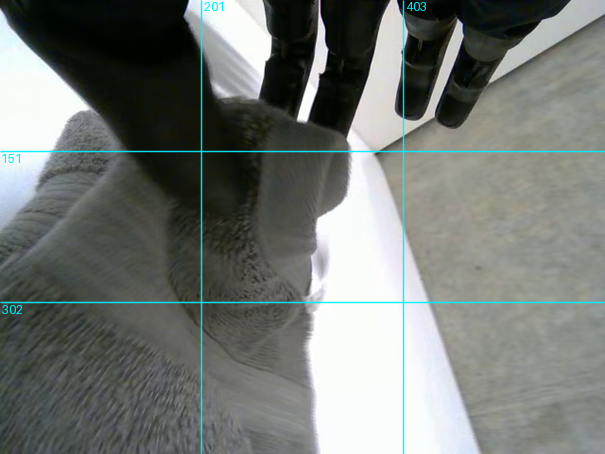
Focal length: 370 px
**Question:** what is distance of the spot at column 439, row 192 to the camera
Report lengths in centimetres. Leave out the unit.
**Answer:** 75.0

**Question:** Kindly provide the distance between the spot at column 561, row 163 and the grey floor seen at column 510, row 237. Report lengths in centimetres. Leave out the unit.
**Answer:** 15.2

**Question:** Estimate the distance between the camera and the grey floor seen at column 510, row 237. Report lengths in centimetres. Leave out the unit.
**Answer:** 62.5

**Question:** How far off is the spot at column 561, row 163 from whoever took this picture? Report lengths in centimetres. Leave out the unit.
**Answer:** 62.4

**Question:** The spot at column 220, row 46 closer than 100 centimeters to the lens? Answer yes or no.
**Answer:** yes

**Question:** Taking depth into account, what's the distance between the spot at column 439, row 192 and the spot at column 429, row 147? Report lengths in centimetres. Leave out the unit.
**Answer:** 12.2

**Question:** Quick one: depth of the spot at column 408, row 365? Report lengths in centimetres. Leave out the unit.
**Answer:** 44.9

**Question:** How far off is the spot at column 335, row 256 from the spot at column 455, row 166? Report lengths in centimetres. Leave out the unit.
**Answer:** 45.8

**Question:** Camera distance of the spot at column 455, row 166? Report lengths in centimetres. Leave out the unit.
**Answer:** 75.2

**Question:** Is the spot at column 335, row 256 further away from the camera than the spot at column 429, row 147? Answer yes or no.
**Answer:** no

